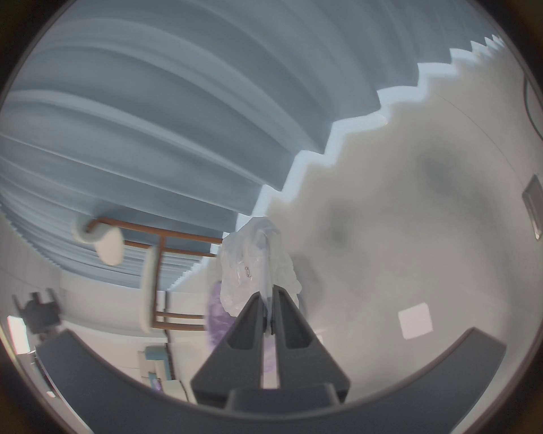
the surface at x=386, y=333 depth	21.3 cm.
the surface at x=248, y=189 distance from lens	62.3 cm.
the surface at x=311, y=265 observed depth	43.5 cm.
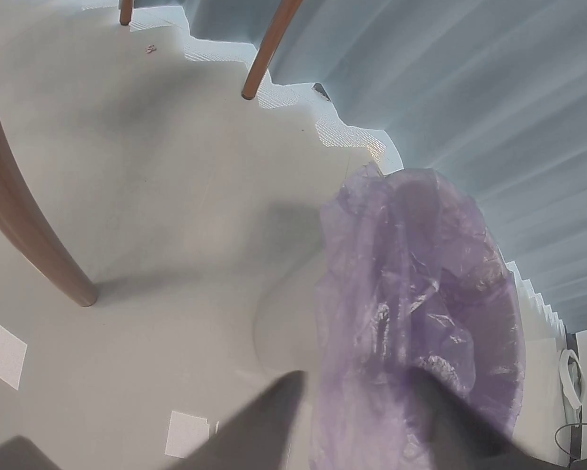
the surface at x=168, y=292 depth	28.5 cm.
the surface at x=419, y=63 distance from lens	37.5 cm.
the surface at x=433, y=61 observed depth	36.3 cm.
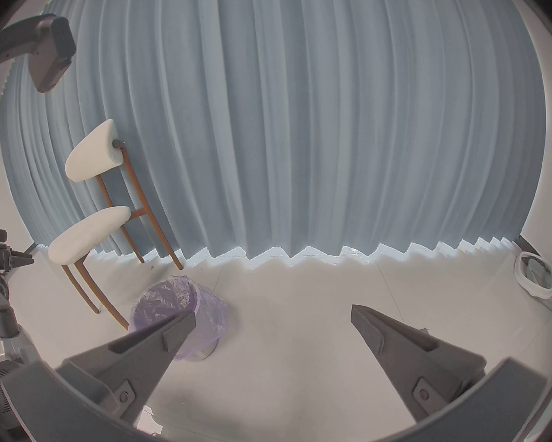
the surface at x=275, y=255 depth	89.9 cm.
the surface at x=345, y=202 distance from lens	66.5 cm.
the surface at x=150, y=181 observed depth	68.7 cm.
